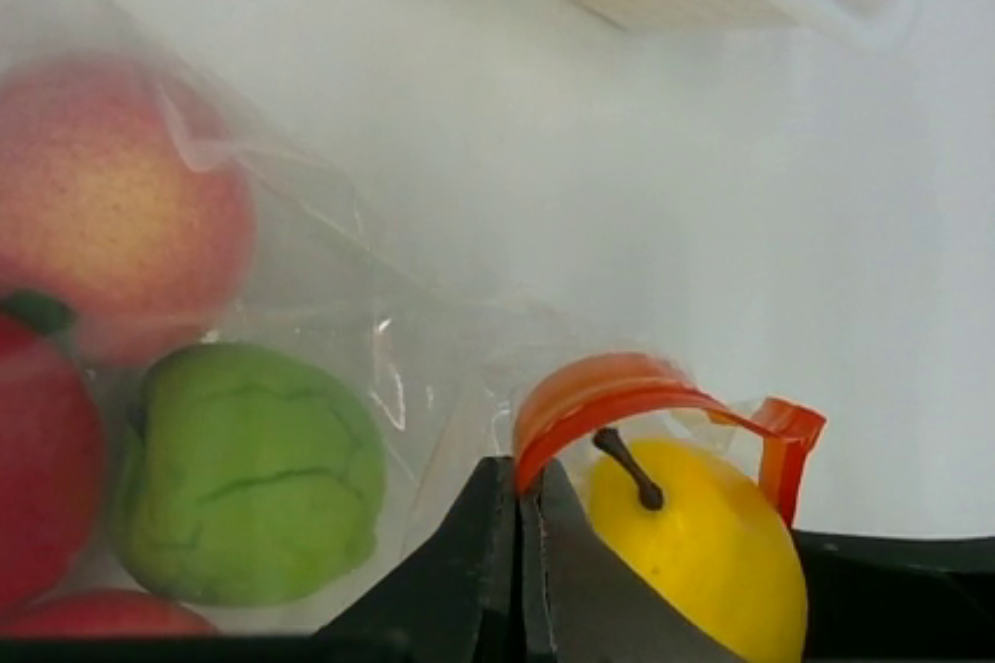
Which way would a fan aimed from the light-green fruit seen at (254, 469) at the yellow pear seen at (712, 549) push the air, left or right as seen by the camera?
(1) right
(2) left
(1) right
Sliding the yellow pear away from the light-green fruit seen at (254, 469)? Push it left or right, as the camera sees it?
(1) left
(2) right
(2) right
